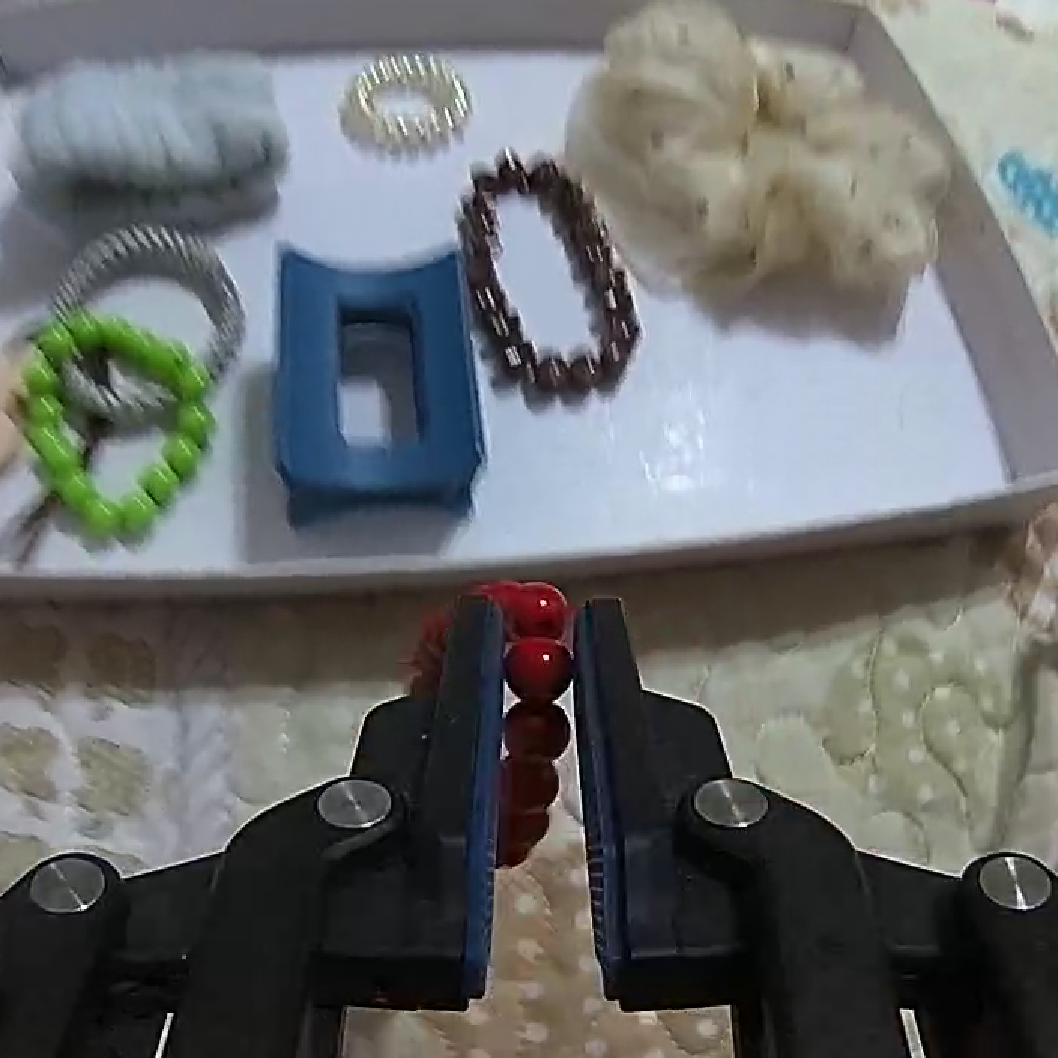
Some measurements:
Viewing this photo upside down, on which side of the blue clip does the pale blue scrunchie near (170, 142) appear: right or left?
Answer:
right
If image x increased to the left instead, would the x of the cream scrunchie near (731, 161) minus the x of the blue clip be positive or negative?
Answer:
negative
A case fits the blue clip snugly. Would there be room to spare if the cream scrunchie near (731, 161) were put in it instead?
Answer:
no
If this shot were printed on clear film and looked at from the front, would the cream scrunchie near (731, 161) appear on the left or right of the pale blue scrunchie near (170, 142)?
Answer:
right
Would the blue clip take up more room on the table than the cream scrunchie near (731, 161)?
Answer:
no
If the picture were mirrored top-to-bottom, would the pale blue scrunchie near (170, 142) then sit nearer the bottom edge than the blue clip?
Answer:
yes
